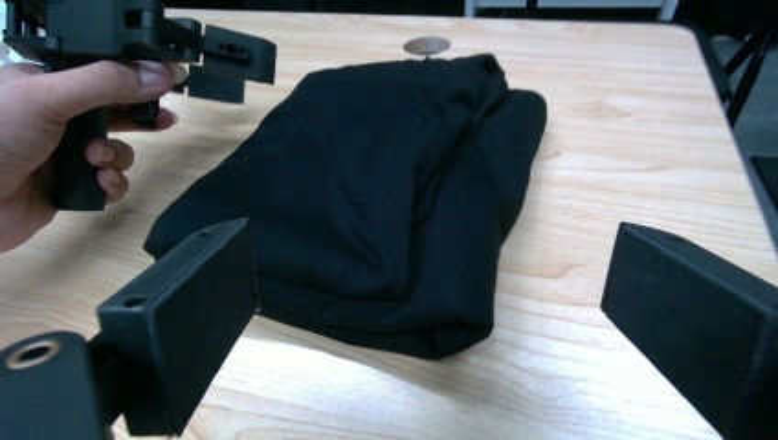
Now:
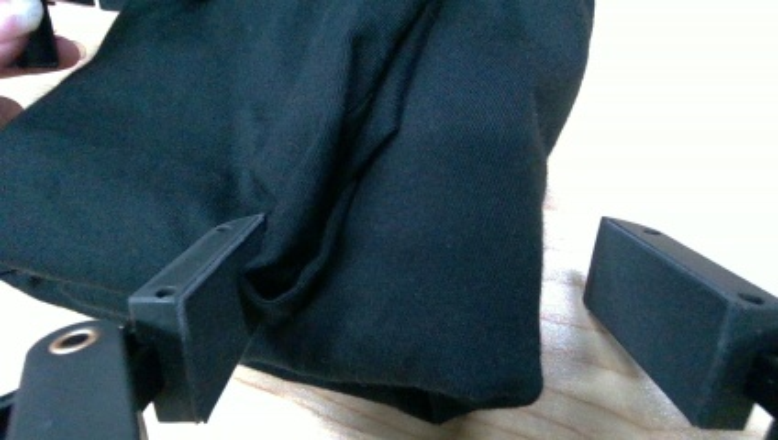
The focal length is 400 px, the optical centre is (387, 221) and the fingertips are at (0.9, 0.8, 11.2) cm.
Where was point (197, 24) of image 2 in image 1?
[309, 142]
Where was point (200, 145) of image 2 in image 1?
[311, 208]
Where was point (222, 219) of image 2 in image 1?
[340, 251]
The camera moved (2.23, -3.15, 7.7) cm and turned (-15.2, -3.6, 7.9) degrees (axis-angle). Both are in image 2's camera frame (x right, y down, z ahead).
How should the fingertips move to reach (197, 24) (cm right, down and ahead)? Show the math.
In image 1: (309, 142)
Lens distortion: small
Without the rotation = (309, 142) rotated by (15.2, 3.6, -7.9) degrees = (310, 36)
Disparity in x = 310 - 197 = 113 px
Pixels from centre = 310 - 387 = -77 px
Depth = (focal length * move right - pixels from centre * move ahead) / disparity = (400 * 2.23 - (-77) * 7.7) / 113 = (892 - (-592.9)) / 113 = 1484.9 / 113 = 13.1 cm
Right of the camera = (x - centre x) * depth / focal length = (197 - 387) * 13.1 / 400 = -6.2 cm
Down from the camera = (y - centre y) * depth / focal length = (24 - 221) * 13.1 / 400 = -6.5 cm
Offset = (right, down, depth) - fingertips = (-6.2, -6.5, 13.1) - (0.9, 0.8, 11.2) = (-7.1, -7.3, 1.9) cm
If I closed now, would that point be between the fingertips? no
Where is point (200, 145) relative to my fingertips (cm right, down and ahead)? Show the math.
In image 1: (311, 208)
Lens distortion: small
Without the rotation = (311, 208) rotated by (15.2, 3.6, -7.9) degrees = (326, 109)
Disparity in x = 326 - 200 = 126 px
Pixels from centre = 326 - 387 = -61 px
Depth = (focal length * move right - pixels from centre * move ahead) / disparity = (400 * 2.23 - (-61) * 7.7) / 126 = (892 - (-469.7)) / 126 = 1361.7 / 126 = 10.8 cm
Right of the camera = (x - centre x) * depth / focal length = (200 - 387) * 10.8 / 400 = -5.0 cm
Down from the camera = (y - centre y) * depth / focal length = (145 - 221) * 10.8 / 400 = -2.1 cm
Offset = (right, down, depth) - fingertips = (-5.0, -2.1, 10.8) - (0.9, 0.8, 11.2) = (-5.9, -2.9, -0.4) cm
If I closed now, would that point be between the fingertips? no
